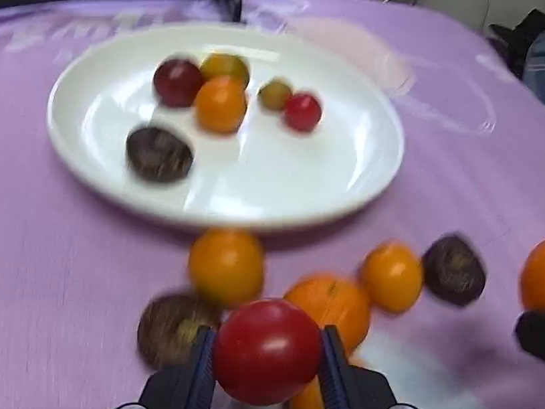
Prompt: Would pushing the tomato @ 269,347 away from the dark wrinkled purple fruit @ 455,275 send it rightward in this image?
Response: no

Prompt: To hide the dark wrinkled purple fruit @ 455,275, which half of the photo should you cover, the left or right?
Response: right

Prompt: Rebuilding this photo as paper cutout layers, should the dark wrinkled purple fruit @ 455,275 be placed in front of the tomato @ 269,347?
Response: no

